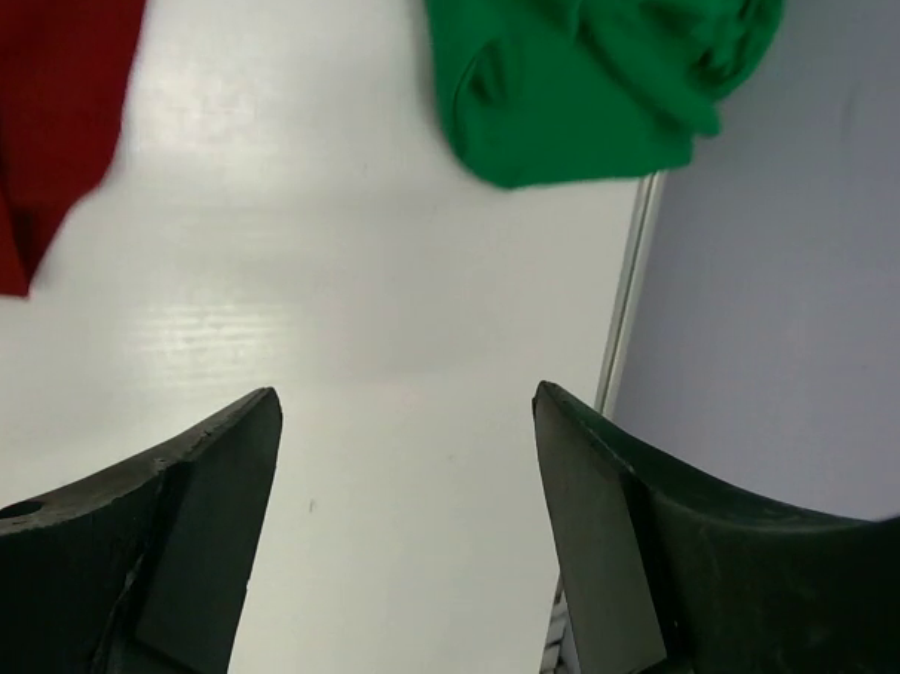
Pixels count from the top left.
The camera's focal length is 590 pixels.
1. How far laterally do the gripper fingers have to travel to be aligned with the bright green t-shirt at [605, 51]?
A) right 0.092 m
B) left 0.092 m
A)
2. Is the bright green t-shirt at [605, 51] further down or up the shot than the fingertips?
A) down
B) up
B)
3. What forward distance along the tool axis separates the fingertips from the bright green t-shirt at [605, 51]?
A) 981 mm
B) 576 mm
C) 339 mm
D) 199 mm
D)
